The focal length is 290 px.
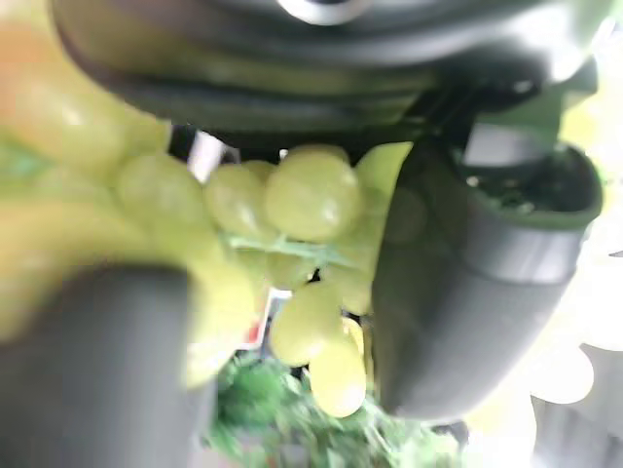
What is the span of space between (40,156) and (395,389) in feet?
0.344

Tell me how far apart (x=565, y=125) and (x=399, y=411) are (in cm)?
10.9

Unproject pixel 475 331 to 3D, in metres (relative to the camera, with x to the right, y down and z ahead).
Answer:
(0.034, 0.020, 0.067)

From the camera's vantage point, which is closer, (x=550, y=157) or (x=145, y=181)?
(x=550, y=157)

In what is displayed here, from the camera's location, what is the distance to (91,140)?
0.213ft

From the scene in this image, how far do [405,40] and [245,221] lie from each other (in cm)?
5.7

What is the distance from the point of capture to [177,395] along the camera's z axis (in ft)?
0.219

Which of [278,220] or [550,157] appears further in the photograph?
[278,220]

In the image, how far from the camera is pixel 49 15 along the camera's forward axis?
5.3cm

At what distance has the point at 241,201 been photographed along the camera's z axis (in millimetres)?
82

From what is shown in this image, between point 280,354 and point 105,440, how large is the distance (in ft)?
0.172

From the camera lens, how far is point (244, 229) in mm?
84

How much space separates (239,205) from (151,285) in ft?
0.097

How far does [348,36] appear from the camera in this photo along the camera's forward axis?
0.048m

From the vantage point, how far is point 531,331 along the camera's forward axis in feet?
0.224

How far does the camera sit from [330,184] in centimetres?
7.6

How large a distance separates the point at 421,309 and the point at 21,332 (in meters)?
0.086

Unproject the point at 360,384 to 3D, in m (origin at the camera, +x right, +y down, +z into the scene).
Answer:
(0.011, 0.047, 0.098)

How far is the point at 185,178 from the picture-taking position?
86mm

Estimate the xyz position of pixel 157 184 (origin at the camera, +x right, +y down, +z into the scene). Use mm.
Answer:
(-49, -17, 85)

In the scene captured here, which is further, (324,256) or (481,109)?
(324,256)
